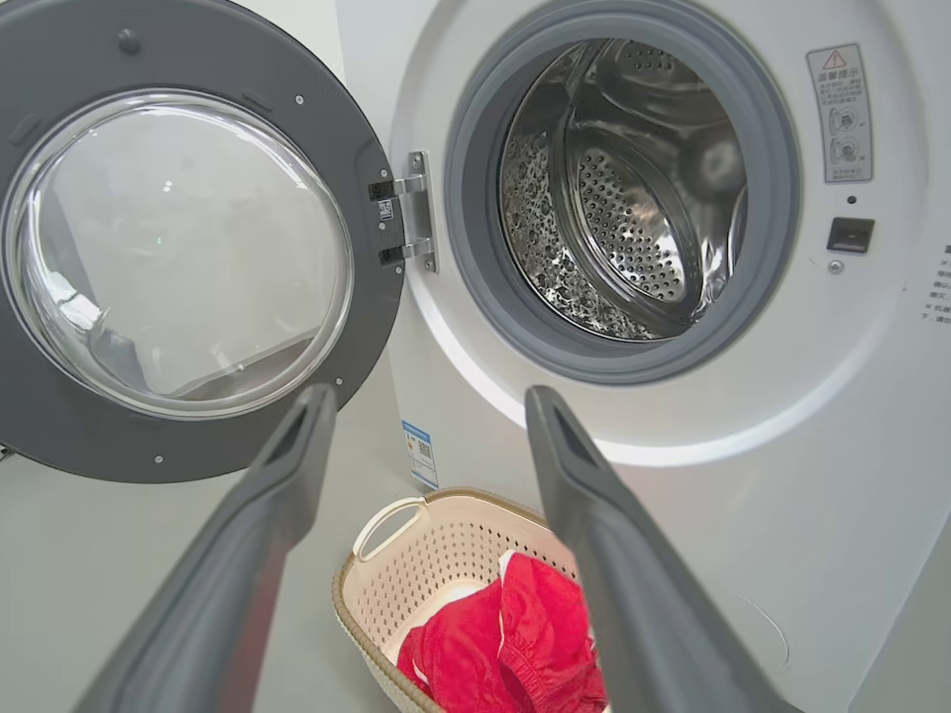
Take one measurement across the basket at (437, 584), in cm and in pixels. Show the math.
Real span ≈ 21.7 cm
Opposite edges: (363, 657), (517, 506)
Apparent span = √((517 - 363)² + (657 - 506)²) = 216 px
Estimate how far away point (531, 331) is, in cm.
48.4
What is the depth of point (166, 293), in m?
0.393
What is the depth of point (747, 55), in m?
0.280
